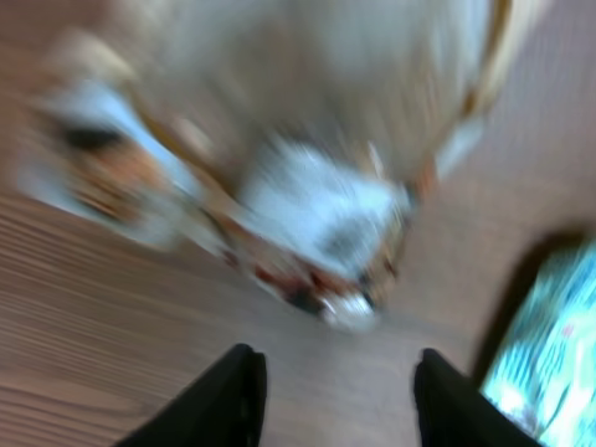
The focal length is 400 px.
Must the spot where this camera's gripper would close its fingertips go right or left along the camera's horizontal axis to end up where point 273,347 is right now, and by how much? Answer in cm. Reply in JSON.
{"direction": "left", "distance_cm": 2.0}

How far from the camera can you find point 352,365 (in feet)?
0.642

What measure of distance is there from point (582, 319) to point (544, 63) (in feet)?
0.316

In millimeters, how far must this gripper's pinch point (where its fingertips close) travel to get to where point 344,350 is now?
104

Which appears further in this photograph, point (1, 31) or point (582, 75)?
point (1, 31)

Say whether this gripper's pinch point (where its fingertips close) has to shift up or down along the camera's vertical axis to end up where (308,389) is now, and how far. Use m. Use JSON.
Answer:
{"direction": "down", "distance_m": 0.050}

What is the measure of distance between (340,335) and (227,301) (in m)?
0.057

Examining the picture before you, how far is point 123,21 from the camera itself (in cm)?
16.8

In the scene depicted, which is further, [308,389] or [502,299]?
[308,389]

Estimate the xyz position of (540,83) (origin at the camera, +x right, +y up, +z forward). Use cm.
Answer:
(9.3, 5.4, 14.5)

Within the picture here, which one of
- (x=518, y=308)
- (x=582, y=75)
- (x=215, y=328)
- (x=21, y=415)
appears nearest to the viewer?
(x=582, y=75)

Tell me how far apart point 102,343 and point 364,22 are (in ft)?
0.649

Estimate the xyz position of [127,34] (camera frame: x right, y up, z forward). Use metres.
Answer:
(-0.068, 0.076, 0.169)

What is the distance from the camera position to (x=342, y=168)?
0.169 meters

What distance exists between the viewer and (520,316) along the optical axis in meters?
0.153

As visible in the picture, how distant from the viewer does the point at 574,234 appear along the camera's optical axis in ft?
0.520

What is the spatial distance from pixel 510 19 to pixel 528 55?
1.5 cm

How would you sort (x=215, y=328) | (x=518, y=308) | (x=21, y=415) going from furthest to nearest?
(x=21, y=415) → (x=215, y=328) → (x=518, y=308)

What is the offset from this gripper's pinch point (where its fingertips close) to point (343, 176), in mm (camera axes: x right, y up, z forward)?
(11, 53, 74)

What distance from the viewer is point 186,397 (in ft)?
0.229

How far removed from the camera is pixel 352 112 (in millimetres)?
162

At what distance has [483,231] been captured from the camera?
16.5cm

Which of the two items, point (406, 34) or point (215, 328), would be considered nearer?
point (406, 34)

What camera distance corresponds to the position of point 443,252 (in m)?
0.171

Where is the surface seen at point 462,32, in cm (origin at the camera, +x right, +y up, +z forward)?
(6.2, 7.2, 14.6)

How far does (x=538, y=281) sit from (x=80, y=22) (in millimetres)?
211

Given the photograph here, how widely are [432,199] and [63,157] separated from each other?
6.45 inches
